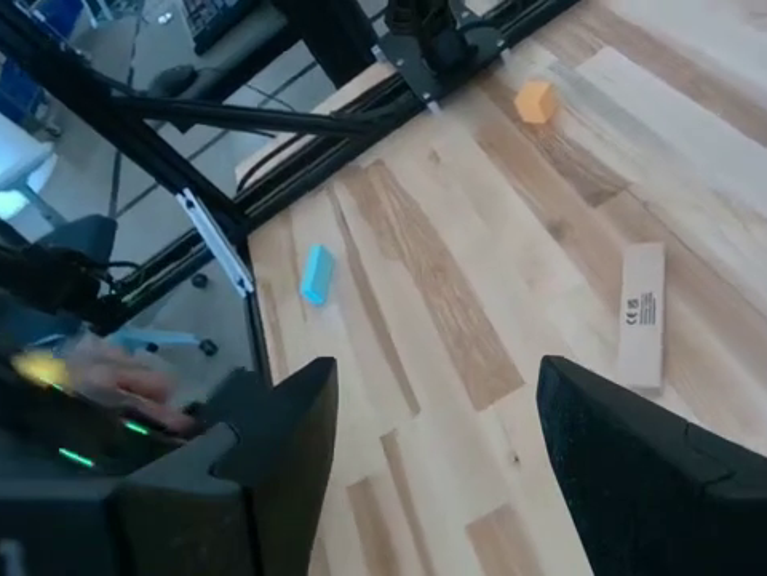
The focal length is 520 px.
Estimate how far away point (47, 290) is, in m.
0.708
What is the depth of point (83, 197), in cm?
369.8
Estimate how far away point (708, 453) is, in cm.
6.4
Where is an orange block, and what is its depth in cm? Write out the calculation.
Location: (536, 101)
Edges: (536, 80), (536, 122)
Span in pixels = 122 - 80 = 42 px
Physical span ≈ 4.3 cm
Depth = focal length * physical span / span in pixels = 520 * 4.3 / 42 = 53.2 cm
